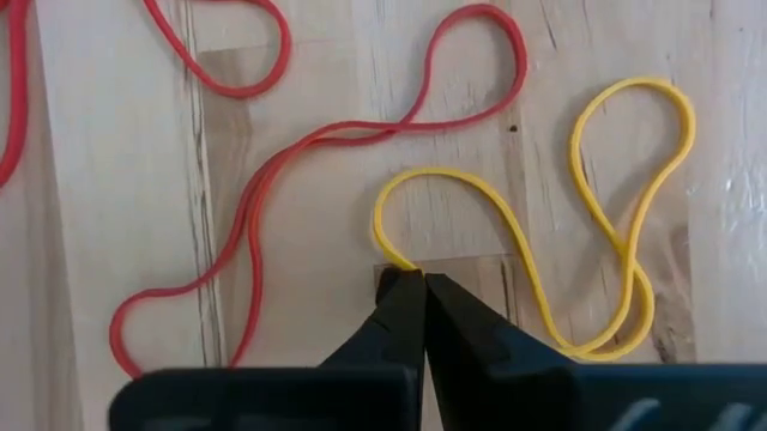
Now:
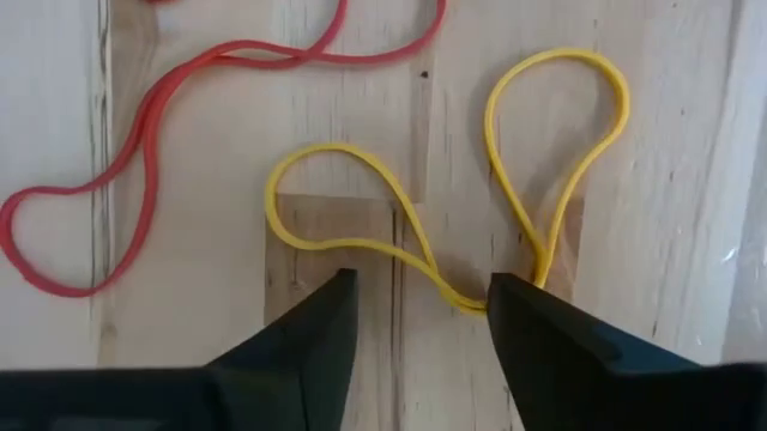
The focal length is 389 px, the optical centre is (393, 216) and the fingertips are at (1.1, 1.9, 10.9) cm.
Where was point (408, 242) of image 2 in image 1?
[521, 299]
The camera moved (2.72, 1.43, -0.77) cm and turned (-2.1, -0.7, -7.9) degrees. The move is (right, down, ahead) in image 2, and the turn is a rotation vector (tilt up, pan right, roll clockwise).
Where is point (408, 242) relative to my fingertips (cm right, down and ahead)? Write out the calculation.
Match in image 1: (521, 299)
Lens distortion: small
With the camera's turn undone = (521, 299) rotated by (2.1, 0.7, 7.9) degrees = (514, 302)
Shift in x = 514 - 408 = 106 px
Pixels from centre = 514 - 393 = 121 px
Depth = (focal length * move right - pixels from centre * move ahead) / shift = (389 * 2.72 - 121 * (-0.77)) / 106 = (1058.08 - (-93.17)) / 106 = 1151.25 / 106 = 10.9 cm
Right of the camera = (x - centre x) * depth / focal length = (408 - 393) * 10.9 / 389 = 0.4 cm
Down from the camera = (y - centre y) * depth / focal length = (242 - 216) * 10.9 / 389 = 0.7 cm
From the fingertips = (right, down, depth) - fingertips = (0.4, 0.7, 10.9) - (1.1, 1.9, 10.9) = (-0.7, -1.2, 0.0) cm
Would the fingertips close on that exact spot? maybe
